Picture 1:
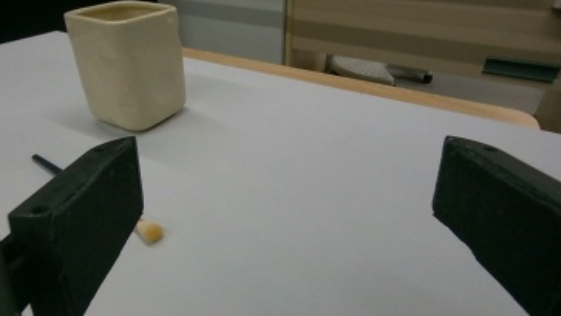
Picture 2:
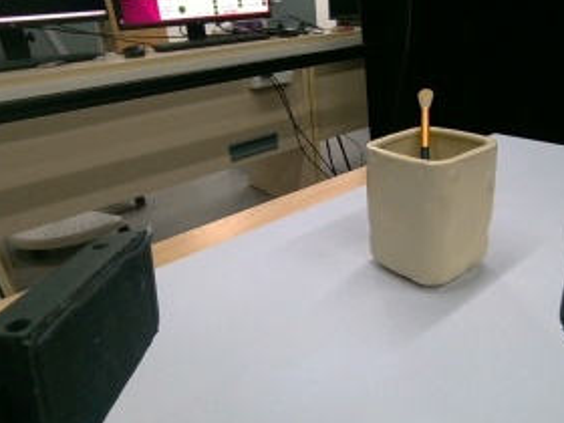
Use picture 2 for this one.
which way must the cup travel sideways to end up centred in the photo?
left
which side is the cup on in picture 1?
left
